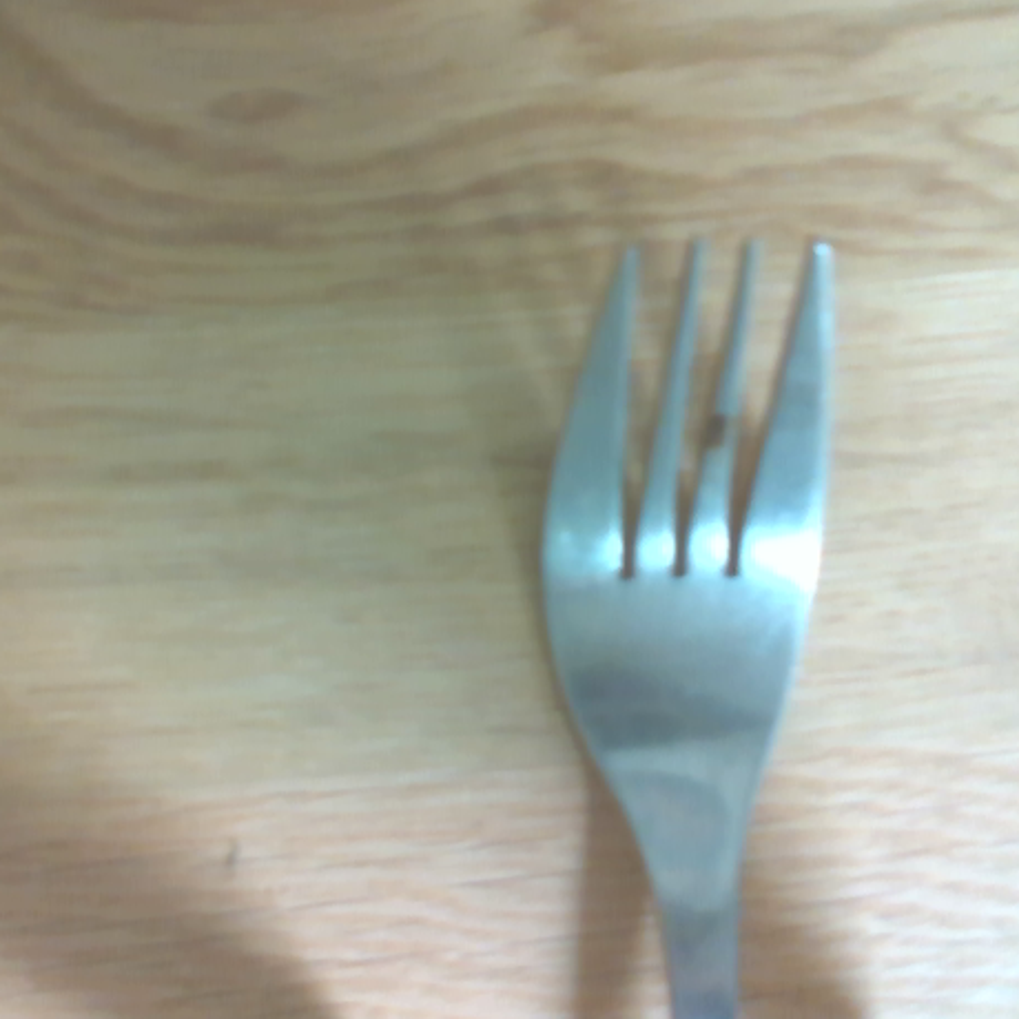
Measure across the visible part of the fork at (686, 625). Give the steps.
Physical size ≈ 2.6 cm
Edge pixels: (548, 615), (802, 634)
Apparent size = √((802 − 548)² + (634 − 615)²) = 255 px
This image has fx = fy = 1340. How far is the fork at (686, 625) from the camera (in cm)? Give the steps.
Depth = focal length × physical size ÷ apparent size = 1340 × 2.6 ÷ 255 = 13.7 cm
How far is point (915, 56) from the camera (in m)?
0.138
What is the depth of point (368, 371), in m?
0.140
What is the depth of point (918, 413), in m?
0.141
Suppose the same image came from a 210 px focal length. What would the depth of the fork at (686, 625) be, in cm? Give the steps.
Depth = focal length × physical size ÷ apparent size = 210 × 2.6 ÷ 255 = 2.1 cm
